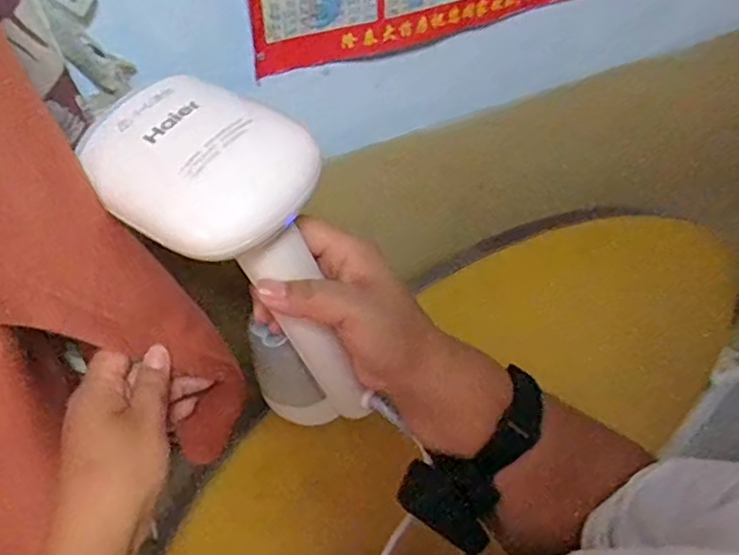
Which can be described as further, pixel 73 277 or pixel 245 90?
pixel 245 90

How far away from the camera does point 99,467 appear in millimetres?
362

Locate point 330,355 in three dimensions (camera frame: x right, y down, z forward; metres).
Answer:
(-0.025, 0.050, 0.419)

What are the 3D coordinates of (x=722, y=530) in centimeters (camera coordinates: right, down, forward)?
(15.4, 11.0, 28.7)

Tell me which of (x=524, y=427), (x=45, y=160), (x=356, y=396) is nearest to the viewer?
(x=45, y=160)

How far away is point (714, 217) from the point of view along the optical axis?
2.248 ft

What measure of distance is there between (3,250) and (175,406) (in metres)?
0.172

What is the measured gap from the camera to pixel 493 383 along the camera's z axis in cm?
40.3

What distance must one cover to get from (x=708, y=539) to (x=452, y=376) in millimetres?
152

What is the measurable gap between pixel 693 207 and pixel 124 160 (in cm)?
58.8

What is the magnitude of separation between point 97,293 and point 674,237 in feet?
1.863

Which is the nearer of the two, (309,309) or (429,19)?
(309,309)

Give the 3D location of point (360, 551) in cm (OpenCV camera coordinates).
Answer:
(-1.1, 32.8, 77.7)

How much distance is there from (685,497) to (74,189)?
1.170 ft

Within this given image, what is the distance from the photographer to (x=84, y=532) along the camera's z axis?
0.353 meters

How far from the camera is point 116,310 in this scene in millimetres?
376

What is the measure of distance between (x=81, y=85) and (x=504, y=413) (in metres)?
0.363

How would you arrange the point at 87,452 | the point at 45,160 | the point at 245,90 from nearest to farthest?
1. the point at 45,160
2. the point at 87,452
3. the point at 245,90

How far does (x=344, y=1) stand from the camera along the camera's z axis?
499 millimetres

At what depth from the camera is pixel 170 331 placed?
0.413 meters

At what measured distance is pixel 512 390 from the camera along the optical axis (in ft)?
1.349

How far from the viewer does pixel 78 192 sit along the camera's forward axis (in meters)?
0.336

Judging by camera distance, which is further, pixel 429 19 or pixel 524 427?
pixel 429 19
